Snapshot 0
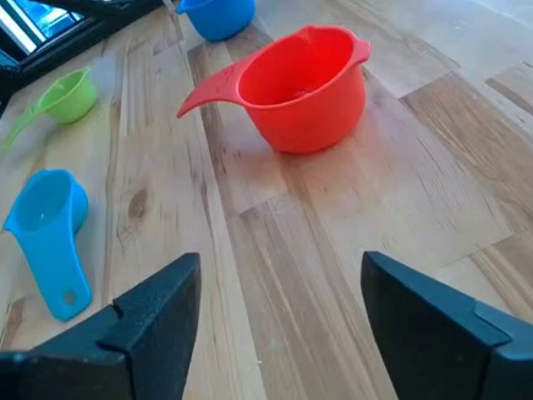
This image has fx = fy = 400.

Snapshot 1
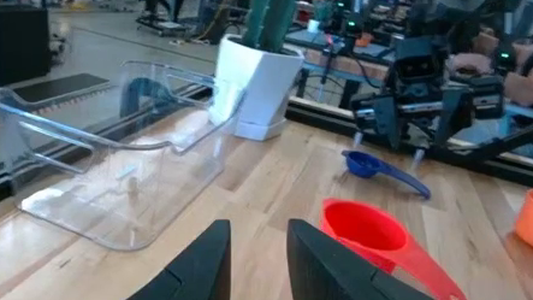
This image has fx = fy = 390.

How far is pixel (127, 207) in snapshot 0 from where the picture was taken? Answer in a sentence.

That's 30.4 centimetres.

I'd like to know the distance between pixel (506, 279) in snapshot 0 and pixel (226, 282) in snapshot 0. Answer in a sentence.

The distance is about 13.3 centimetres.

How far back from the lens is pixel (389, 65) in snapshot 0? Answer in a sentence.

The camera is 28.7 centimetres from pixel (389, 65) in snapshot 0.

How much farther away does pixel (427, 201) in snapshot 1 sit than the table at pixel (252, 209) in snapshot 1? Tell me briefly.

Around 12.0 centimetres, I think.

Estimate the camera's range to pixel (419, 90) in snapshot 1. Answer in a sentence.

It's 54.4 centimetres away.

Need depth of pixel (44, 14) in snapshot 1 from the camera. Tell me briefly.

Somewhere near 331.3 centimetres.

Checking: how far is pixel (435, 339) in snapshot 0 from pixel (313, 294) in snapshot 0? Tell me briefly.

Straight line: 12.4 centimetres.

